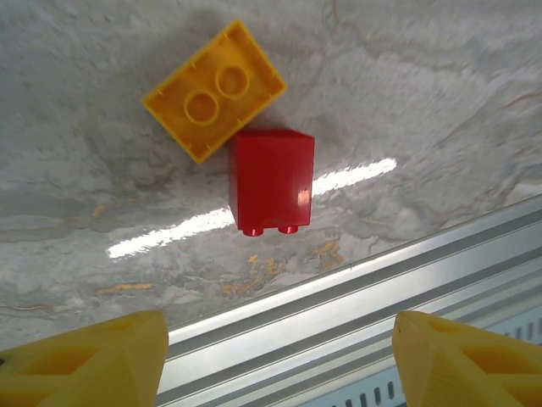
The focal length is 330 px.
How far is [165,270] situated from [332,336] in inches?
4.45

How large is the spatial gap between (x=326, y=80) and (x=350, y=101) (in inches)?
0.63

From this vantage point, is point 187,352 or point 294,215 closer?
point 294,215

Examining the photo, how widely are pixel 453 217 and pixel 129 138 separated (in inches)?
7.34

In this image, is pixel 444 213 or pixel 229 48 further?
pixel 444 213

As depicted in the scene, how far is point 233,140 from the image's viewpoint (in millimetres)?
139

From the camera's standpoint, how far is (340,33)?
154 mm

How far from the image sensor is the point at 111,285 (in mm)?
164

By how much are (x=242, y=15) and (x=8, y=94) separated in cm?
10.0

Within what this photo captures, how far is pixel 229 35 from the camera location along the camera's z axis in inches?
4.86

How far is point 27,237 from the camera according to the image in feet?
0.485

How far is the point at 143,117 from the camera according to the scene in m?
0.144

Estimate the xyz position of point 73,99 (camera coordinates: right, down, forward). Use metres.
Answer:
(-0.083, -0.043, 0.136)

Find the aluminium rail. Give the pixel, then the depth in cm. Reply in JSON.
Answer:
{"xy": [356, 288], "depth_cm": 20.4}

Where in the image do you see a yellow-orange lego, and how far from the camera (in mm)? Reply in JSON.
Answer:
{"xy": [213, 89], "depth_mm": 128}

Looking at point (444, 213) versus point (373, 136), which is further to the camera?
point (444, 213)

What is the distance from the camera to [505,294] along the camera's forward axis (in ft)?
0.778

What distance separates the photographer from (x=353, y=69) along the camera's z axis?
0.160 meters

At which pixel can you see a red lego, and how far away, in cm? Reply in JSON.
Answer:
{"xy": [271, 179], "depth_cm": 13.4}

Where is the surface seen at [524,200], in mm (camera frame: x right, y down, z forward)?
(163, -2, 214)
